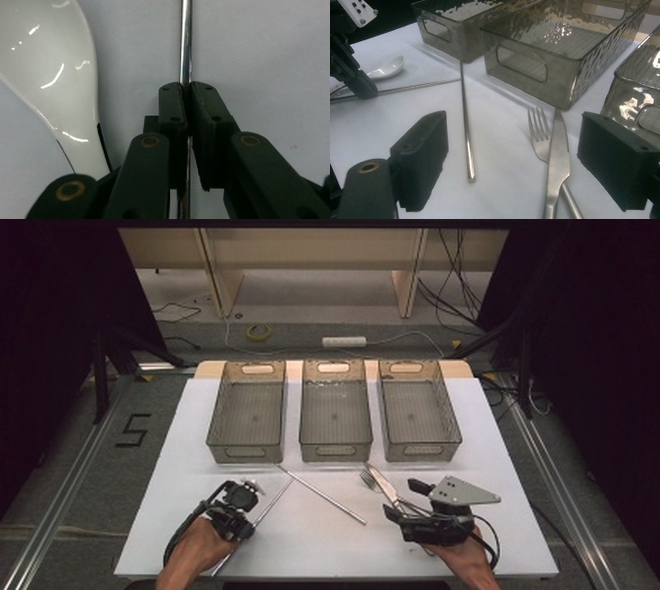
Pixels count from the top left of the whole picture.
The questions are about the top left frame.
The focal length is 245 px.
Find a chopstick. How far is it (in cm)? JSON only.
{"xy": [186, 18], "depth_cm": 10.6}
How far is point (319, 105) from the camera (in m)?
0.11
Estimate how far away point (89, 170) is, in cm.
10.5
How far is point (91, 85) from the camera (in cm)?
10.8
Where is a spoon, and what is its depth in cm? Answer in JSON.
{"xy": [33, 52], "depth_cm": 10.7}
